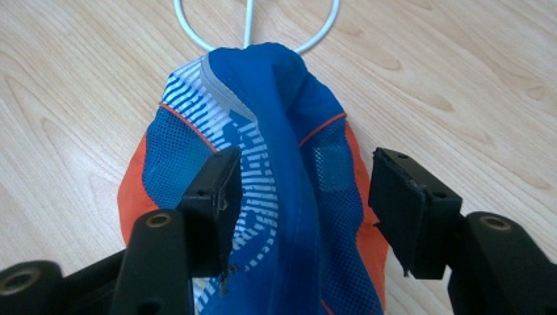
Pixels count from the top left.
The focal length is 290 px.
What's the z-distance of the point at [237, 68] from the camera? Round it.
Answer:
14cm
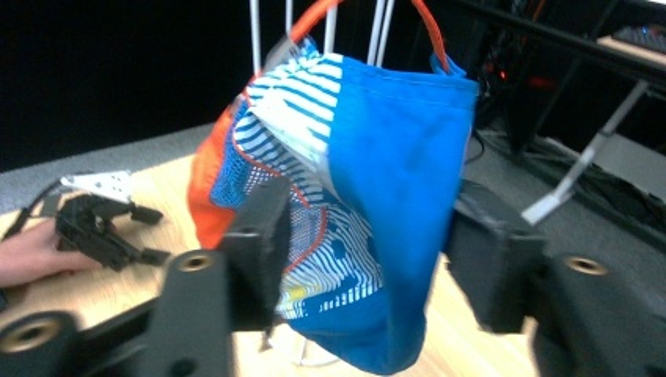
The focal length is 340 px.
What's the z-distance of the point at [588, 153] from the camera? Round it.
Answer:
144cm
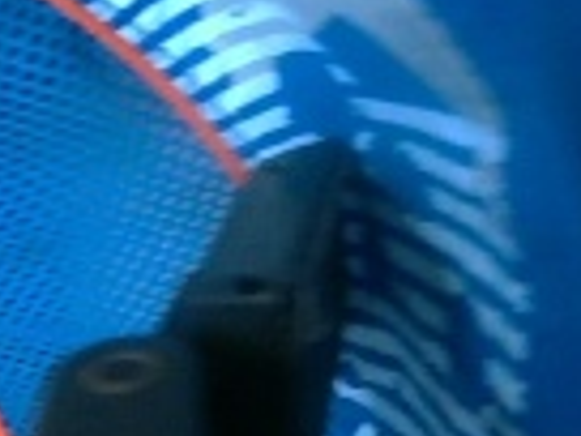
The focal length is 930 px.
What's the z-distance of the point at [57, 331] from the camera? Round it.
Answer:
13cm
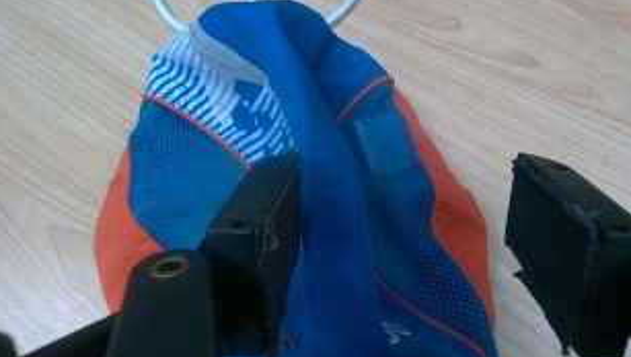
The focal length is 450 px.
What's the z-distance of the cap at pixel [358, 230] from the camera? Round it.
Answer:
12cm
